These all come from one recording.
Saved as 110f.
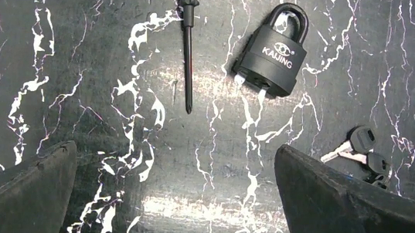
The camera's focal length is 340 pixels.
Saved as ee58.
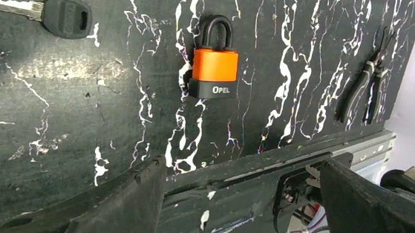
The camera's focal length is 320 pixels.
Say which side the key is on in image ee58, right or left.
left
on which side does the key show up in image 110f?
right
